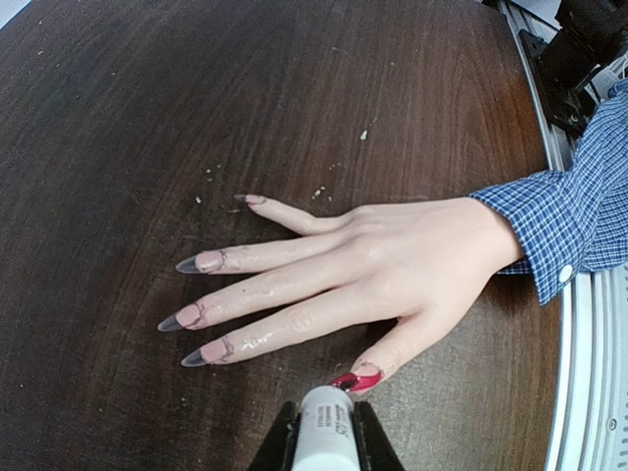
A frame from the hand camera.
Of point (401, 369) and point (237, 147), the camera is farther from point (237, 147).
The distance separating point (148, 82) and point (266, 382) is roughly 24.1 cm.
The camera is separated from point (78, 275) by 16.5 cm.
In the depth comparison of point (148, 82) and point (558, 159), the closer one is point (148, 82).
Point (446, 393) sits 17.6 cm from the camera.
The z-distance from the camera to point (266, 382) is 16.5 cm.
